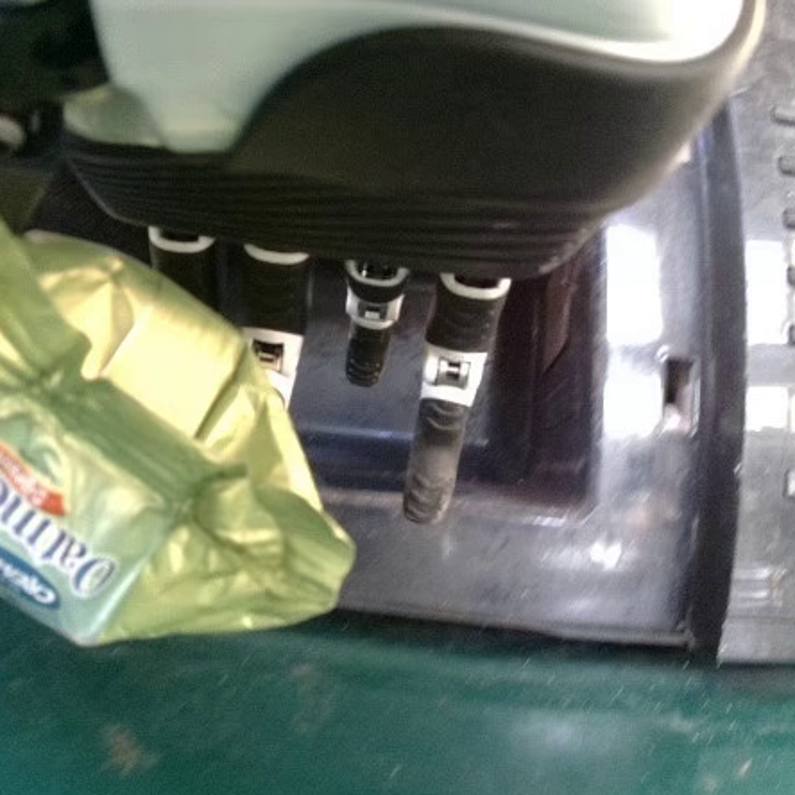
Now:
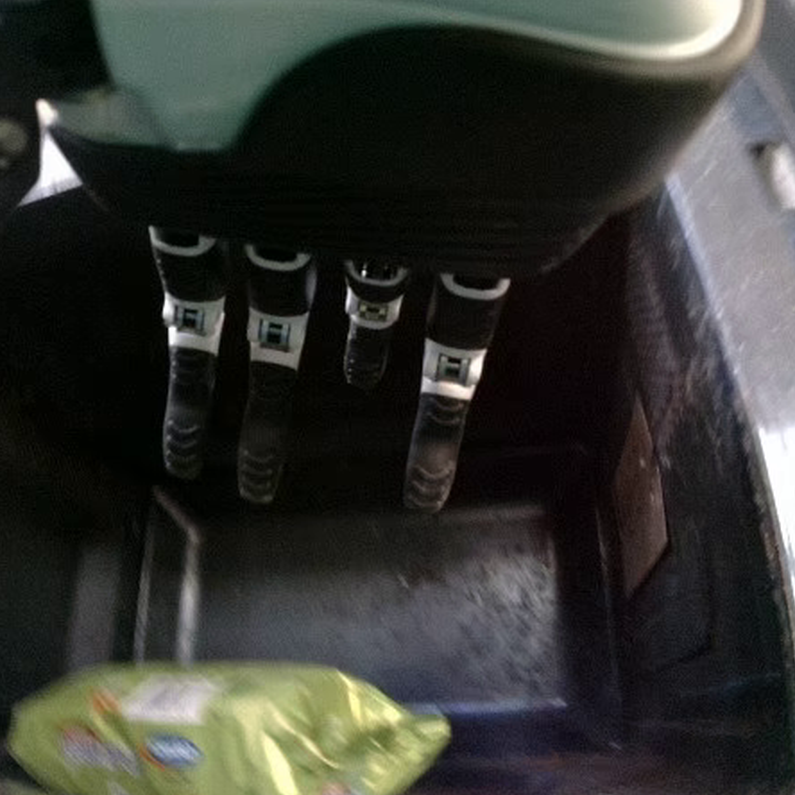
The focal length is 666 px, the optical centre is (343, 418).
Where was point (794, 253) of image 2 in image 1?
[666, 193]
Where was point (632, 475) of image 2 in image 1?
[558, 286]
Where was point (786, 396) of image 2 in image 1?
[629, 284]
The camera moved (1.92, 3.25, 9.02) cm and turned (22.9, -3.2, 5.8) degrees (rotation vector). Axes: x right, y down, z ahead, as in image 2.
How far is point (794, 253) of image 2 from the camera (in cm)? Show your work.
Match in image 1: (666, 193)
Lens distortion: too large to triangulate
Depth by eye ≈ 12.2 cm
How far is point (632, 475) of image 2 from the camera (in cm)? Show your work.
Match in image 1: (558, 286)
Lens distortion: too large to triangulate
Depth by eye ≈ 24.9 cm
